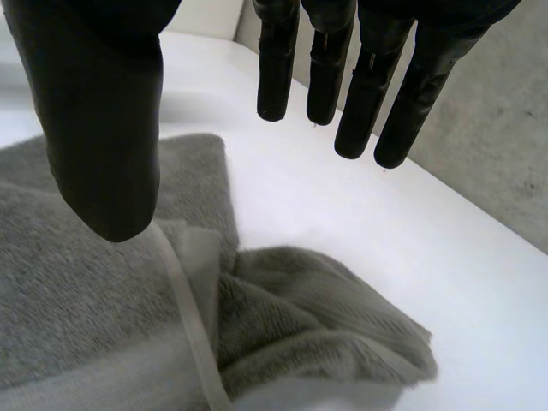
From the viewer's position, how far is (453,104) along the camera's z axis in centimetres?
60.2

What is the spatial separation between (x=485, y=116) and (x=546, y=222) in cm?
19.9

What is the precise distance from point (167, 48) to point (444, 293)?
0.681 metres

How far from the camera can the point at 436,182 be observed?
0.629 metres

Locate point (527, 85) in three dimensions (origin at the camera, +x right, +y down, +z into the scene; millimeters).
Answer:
(403, -185, 524)

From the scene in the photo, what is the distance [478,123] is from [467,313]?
0.354m

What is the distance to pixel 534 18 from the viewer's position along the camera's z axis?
19.79 inches

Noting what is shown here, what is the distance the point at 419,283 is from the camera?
396 millimetres

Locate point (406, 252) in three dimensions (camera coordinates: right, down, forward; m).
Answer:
(0.173, 0.063, 0.431)

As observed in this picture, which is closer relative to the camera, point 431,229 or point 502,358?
point 502,358

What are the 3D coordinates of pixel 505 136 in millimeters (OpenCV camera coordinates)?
(392, -111, 559)

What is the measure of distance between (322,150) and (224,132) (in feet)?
0.545

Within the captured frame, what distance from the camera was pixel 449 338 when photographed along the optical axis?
1.188ft

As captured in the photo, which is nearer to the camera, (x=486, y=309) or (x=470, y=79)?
(x=486, y=309)

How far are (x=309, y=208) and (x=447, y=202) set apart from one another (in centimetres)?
29.1

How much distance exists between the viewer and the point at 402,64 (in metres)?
0.647

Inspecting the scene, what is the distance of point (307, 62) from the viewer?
0.793 meters

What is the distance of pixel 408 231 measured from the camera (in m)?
0.469

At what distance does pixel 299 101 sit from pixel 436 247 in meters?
0.414

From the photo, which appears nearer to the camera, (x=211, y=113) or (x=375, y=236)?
(x=375, y=236)

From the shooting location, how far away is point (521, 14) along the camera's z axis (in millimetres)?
512
